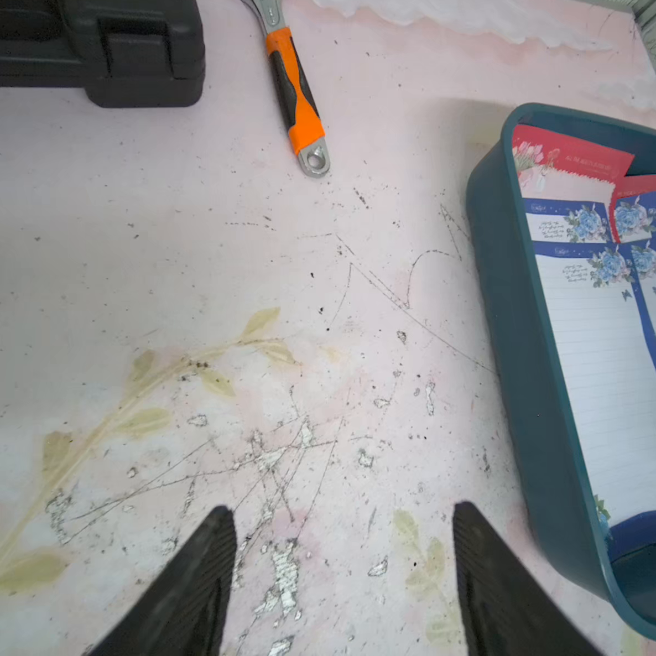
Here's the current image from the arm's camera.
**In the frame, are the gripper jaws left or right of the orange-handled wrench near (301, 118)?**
right

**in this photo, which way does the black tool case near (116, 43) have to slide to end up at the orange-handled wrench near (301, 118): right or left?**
right

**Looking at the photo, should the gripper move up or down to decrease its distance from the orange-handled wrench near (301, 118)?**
up

